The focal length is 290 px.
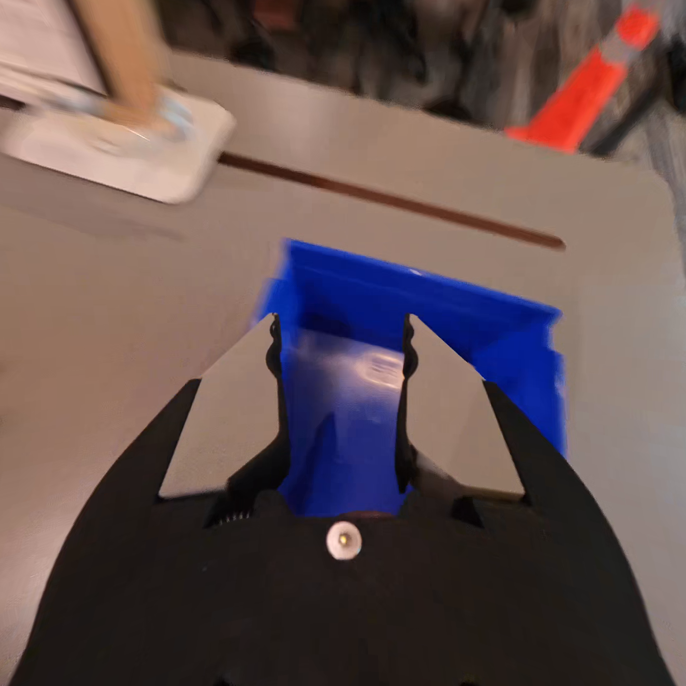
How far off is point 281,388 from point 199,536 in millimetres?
44

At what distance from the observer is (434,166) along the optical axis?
1.270 feet

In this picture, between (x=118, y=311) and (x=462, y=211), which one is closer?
(x=118, y=311)

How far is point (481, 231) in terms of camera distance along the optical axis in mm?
360

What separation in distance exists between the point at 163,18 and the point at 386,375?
7.994 feet

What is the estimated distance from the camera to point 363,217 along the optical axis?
1.161 ft

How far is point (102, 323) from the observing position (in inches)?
11.45

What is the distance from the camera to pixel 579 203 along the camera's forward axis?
38.5 cm

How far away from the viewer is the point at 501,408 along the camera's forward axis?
0.082 metres

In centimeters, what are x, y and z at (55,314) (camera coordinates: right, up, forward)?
(-29.0, 2.9, 29.0)

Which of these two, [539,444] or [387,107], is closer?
[539,444]

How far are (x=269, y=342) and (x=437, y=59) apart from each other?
2.320m

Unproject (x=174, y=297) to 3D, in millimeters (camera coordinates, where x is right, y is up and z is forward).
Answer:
(-179, 49, 305)

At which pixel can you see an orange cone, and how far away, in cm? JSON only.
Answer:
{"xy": [593, 81], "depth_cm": 113.5}

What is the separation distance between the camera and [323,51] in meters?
1.601

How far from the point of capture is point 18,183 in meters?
0.333

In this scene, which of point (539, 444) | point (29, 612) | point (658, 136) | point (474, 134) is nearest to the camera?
point (539, 444)

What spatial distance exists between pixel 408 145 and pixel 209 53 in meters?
1.855

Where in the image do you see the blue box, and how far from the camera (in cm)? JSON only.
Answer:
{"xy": [427, 297], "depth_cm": 23.6}
